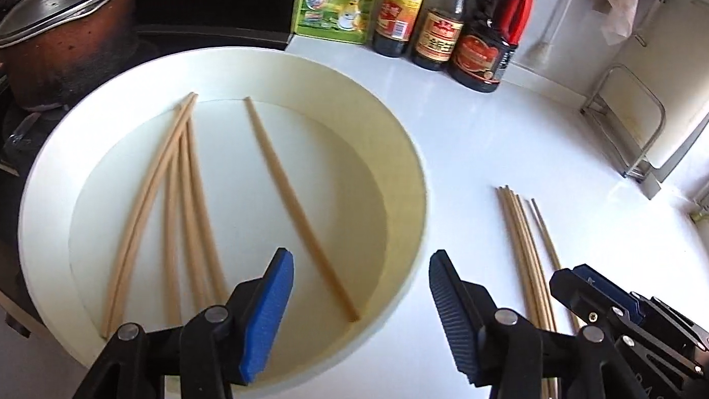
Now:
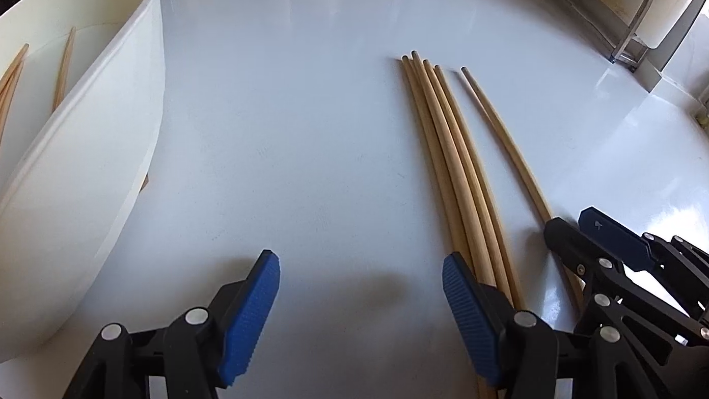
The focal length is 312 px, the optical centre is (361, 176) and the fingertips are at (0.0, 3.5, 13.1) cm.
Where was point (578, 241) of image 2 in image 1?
[590, 292]
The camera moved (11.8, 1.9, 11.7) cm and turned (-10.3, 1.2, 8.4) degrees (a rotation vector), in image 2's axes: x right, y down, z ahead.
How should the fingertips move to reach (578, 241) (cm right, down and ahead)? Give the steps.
In image 1: (590, 292)
Lens distortion: too large to triangulate
Estimated depth ≈ 12.5 cm
Right of the camera ≈ 10.8 cm
Down from the camera ≈ 3.2 cm
From the fingertips = (right, down, depth) − fingertips = (10.8, 3.2, 12.5) − (0.0, 3.5, 13.1) = (10.8, -0.3, -0.6) cm
Is that point where the fingertips would close? no
